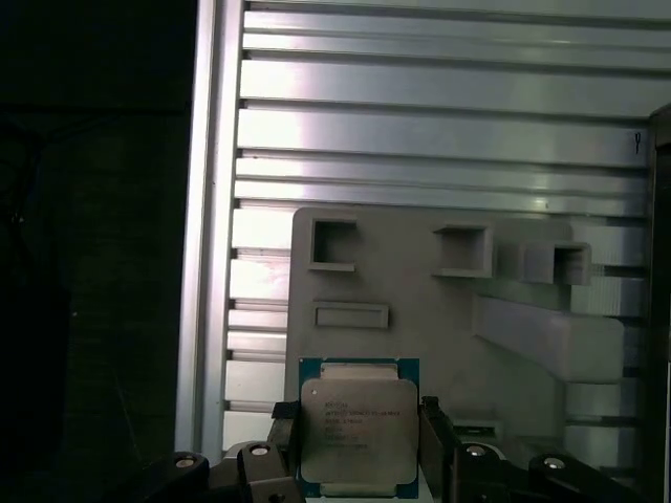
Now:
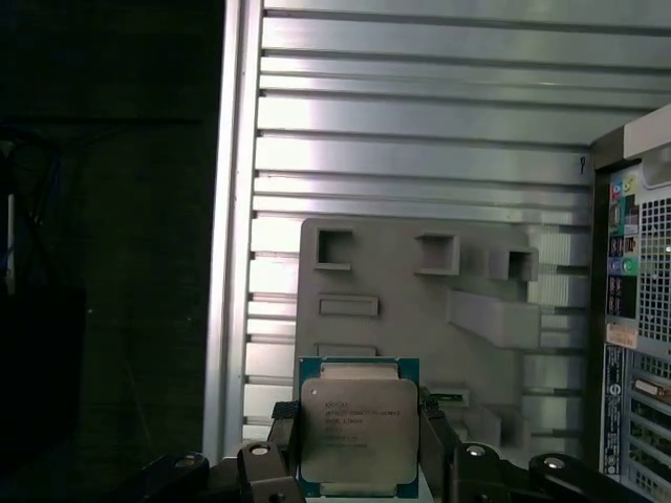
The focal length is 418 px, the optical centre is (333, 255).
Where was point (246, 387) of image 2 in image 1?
[226, 414]
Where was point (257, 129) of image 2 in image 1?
[240, 99]
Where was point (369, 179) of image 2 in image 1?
[377, 160]
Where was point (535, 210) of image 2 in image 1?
[579, 197]
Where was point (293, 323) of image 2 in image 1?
[283, 336]
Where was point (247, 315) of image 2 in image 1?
[228, 327]
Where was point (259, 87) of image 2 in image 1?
[242, 48]
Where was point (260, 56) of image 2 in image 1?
[243, 10]
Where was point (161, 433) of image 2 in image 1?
[150, 443]
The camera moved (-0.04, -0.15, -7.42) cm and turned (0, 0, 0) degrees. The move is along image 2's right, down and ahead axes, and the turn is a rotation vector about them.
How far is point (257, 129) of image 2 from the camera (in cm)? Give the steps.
Same point in image 1: (240, 99)
Lens distortion: small
With the camera's turn undone = (240, 99) rotated by (0, 0, 0) degrees = (240, 99)
Parallax in y = 99 - 129 = -30 px
Pixels from centre = 99 - 255 = -156 px
Depth = (focal length * move down - pixels from centre * move ahead) / parallax = (418 * (-0.15) - (-156) * (-7.42)) / (-30) = (-62.7 - 1157.52) / (-30) = -1220.22 / (-30) = 40.7 cm
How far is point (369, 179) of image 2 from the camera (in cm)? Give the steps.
Same point in image 1: (377, 160)
Lens distortion: small
With the camera's turn undone = (377, 160) rotated by (0, 0, 0) degrees = (377, 160)
Parallax in y = 160 - 179 = -19 px
Pixels from centre = 160 - 255 = -95 px
Depth = (focal length * move down - pixels from centre * move ahead) / parallax = (418 * (-0.15) - (-95) * (-7.42)) / (-19) = (-62.7 - 704.9) / (-19) = -767.6 / (-19) = 40.4 cm
